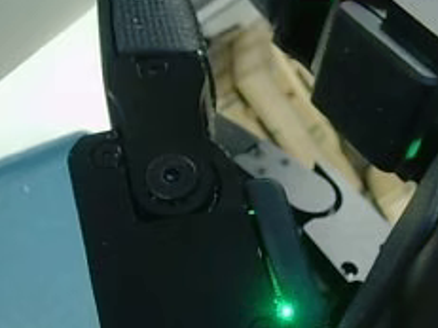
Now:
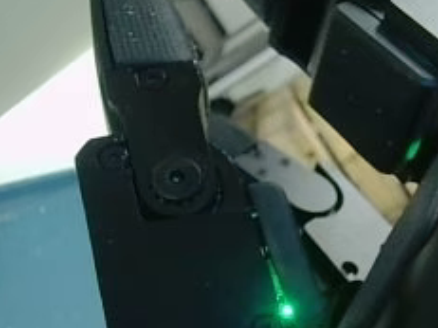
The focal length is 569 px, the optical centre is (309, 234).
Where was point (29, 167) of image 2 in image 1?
[10, 143]
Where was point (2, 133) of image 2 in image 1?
out of view
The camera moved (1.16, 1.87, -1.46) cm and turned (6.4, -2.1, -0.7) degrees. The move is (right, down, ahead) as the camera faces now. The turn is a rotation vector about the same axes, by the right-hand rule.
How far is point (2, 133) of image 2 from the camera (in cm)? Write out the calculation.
Same point in image 1: out of view, so can't triangulate
Depth ≈ 28.1 cm
